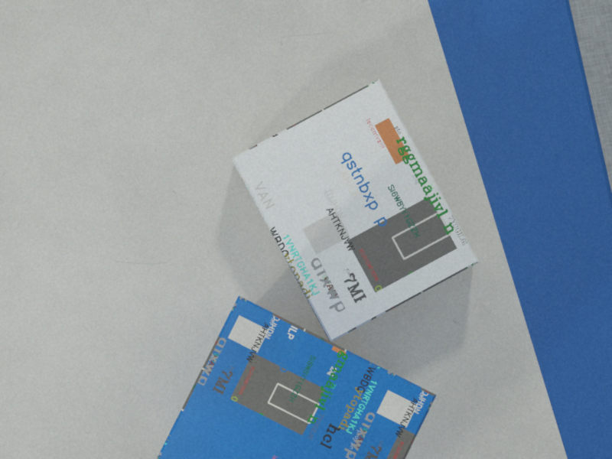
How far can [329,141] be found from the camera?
0.727 meters

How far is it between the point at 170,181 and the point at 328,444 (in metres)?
0.231

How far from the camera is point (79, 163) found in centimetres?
75.2

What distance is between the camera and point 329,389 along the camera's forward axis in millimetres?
550

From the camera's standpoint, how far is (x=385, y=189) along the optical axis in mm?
725

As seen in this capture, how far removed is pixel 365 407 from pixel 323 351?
0.022 metres

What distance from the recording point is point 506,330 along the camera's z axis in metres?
0.748

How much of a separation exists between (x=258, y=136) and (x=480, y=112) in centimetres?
9.7

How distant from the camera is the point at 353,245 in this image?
724 mm

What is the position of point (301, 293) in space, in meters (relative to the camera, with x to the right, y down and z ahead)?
(-0.002, 0.028, 0.749)

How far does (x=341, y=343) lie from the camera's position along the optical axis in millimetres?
748

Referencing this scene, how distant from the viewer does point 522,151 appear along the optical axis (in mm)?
753

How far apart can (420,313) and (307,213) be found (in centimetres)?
6.9

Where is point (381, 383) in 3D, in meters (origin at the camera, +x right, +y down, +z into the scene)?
(0.024, 0.049, 0.550)

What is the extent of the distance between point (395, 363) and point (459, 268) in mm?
54

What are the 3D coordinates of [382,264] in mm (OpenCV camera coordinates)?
(32, 15, 724)

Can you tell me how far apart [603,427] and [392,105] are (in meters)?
0.166

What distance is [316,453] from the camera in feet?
1.801
